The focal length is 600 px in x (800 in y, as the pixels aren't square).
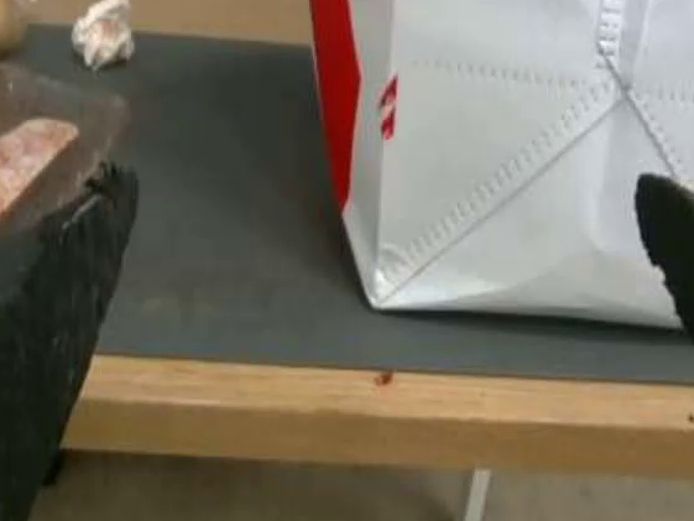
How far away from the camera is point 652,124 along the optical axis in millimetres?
266

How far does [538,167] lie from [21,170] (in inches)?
11.89

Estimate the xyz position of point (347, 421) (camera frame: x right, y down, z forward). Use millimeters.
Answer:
(0, 53, 271)

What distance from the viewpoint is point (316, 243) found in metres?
0.354

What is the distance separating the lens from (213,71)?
1.800ft

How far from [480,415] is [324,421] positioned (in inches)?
2.76

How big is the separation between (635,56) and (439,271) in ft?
0.376

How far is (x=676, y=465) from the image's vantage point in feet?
0.976

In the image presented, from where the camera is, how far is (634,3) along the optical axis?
0.249m

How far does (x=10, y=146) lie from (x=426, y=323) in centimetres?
27.8

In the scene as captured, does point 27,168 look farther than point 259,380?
Yes

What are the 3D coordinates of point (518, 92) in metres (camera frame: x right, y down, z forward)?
(0.077, -0.057, 0.265)

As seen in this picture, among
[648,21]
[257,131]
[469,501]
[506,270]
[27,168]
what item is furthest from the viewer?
[469,501]

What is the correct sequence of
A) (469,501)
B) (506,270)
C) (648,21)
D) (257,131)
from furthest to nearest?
(469,501) → (257,131) → (506,270) → (648,21)

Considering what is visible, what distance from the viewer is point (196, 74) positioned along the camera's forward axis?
53.9cm

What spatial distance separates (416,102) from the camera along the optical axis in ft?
0.887

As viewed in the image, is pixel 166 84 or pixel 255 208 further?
pixel 166 84

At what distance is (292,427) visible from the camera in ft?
0.889

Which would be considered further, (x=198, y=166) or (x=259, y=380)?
(x=198, y=166)

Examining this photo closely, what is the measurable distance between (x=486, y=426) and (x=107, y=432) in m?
0.169

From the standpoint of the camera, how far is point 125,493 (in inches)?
46.99

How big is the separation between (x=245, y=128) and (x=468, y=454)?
0.270 m

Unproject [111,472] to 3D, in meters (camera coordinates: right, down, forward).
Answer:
(-0.474, 0.318, 1.234)
